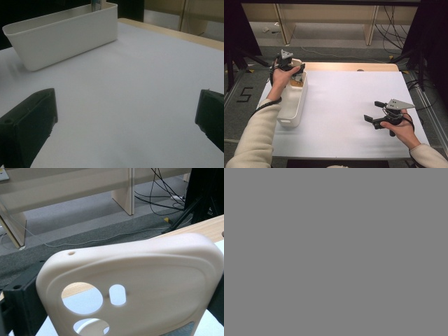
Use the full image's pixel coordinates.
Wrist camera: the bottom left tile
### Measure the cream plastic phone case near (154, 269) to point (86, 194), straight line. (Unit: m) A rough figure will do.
Best guess: 1.50m.

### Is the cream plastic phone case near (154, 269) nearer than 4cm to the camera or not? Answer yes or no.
No

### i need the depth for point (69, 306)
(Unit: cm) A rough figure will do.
25cm or so.

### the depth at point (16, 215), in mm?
Around 1506mm.

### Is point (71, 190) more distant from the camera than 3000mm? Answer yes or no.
No

